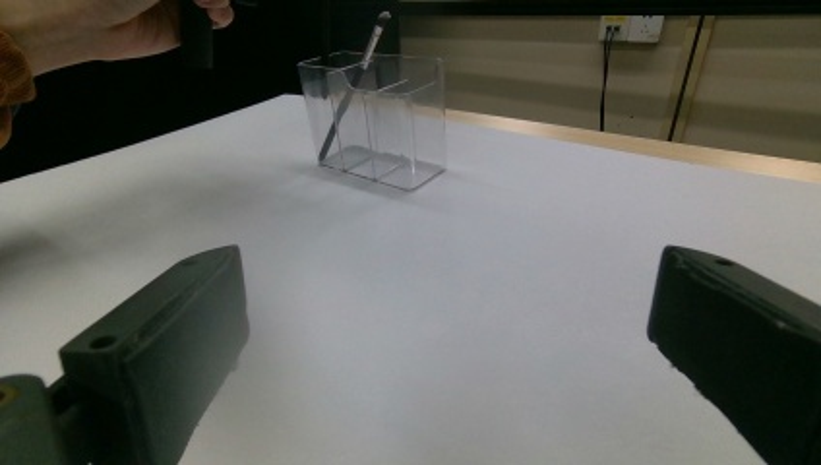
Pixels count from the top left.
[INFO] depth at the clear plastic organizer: 13.6 inches.
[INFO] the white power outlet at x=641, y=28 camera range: 48.3 inches.
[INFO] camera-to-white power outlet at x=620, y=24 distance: 49.1 inches.
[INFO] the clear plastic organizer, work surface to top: 3.8 inches.
